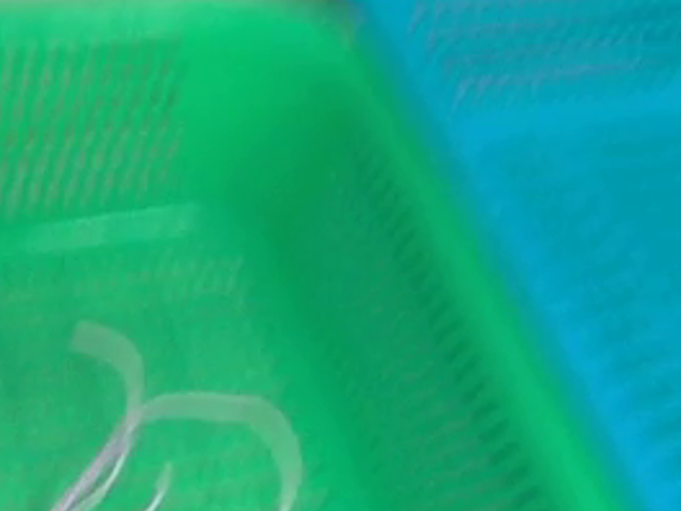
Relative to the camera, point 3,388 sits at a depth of 357 mm.
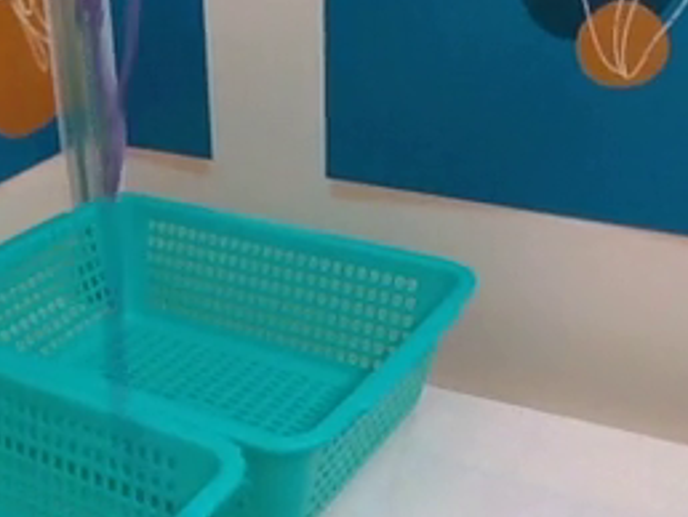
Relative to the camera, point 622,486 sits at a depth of 699 mm.
